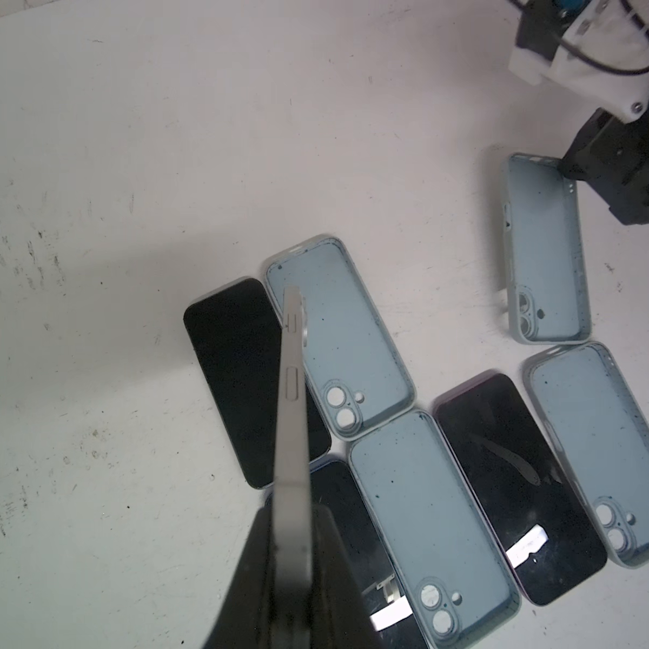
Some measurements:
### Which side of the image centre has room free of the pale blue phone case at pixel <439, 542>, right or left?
left

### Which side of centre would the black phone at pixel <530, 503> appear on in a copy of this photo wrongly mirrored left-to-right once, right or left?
left

